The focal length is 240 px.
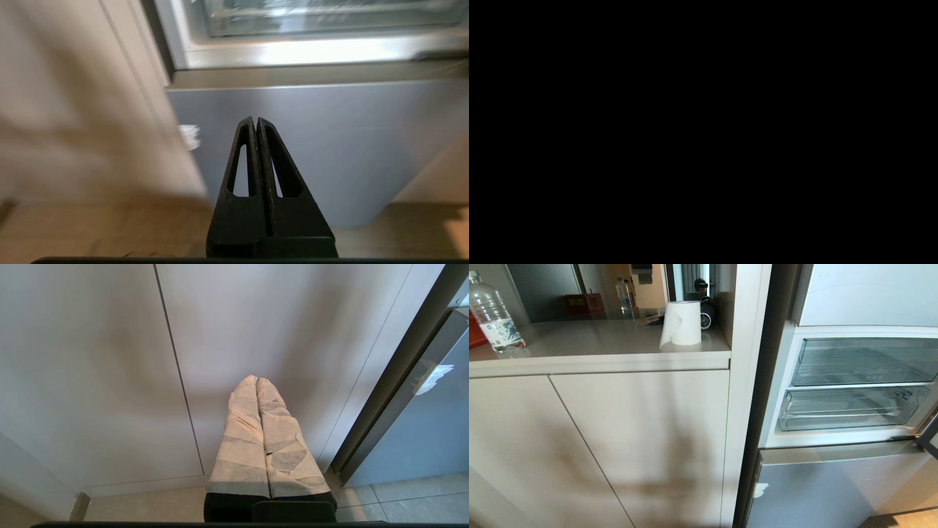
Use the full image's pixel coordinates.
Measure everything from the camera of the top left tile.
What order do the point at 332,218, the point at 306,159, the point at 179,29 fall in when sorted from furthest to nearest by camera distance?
the point at 332,218
the point at 306,159
the point at 179,29

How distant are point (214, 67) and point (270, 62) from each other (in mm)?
112

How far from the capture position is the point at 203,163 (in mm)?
637

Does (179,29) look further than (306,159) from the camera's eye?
No

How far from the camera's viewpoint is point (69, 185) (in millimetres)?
1003

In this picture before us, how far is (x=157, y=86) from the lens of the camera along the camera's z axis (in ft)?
1.809

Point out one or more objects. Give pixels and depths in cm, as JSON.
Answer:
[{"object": "low silver-blue fridge door panel", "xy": [311, 146], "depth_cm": 56.2}]

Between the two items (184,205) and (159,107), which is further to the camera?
(184,205)

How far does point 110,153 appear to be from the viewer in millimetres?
783

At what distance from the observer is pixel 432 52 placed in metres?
0.422

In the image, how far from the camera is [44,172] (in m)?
0.919

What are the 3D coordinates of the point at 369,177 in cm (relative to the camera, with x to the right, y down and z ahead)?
(38.2, 13.2, 65.7)

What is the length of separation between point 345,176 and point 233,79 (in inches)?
17.38

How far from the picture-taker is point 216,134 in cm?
54.2

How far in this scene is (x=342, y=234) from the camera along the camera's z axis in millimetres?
986

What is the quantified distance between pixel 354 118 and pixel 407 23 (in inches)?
7.23

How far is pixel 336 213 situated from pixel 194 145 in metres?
0.624

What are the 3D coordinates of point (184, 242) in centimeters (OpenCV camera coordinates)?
(-21.2, 48.9, 103.3)
